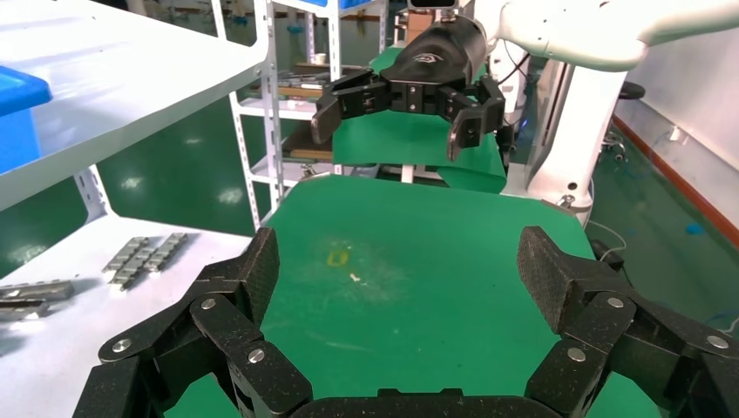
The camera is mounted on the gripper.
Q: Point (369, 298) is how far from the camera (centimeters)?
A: 56.6 cm
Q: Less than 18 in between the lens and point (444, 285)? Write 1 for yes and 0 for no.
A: 0
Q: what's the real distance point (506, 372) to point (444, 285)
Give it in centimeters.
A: 16.2 cm
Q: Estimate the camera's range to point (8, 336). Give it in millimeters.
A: 603 mm
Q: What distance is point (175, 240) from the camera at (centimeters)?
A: 80.1 cm
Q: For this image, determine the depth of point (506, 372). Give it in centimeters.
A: 47.0 cm
